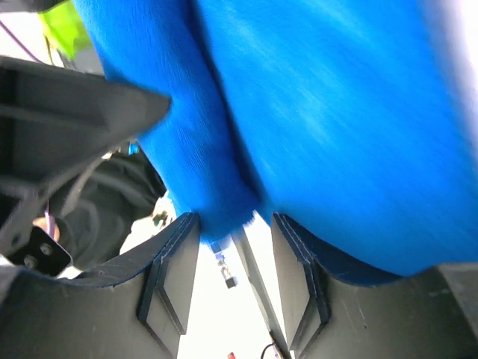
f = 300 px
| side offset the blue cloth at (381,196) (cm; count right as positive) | +4.0 |
